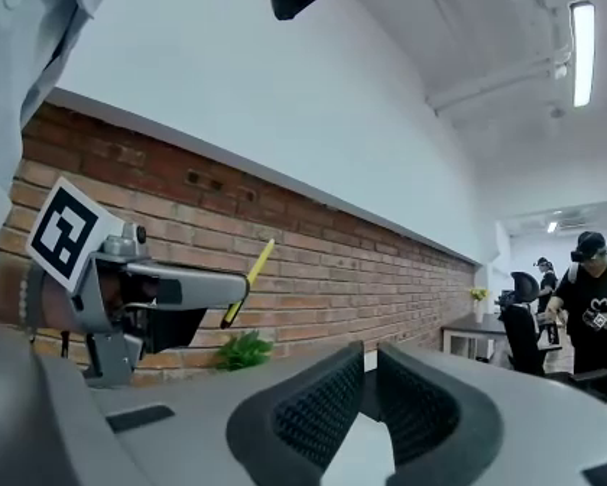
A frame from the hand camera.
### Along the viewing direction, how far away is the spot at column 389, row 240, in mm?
1271 millimeters.

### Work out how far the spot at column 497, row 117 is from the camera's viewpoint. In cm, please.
About 171.7 centimeters.

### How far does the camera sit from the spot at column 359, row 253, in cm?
Close to 110.4 centimeters.

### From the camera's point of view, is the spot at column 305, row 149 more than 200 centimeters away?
No

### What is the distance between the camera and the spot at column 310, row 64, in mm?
801 millimeters.

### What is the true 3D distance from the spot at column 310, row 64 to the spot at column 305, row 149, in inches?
That's roughly 17.1 inches.

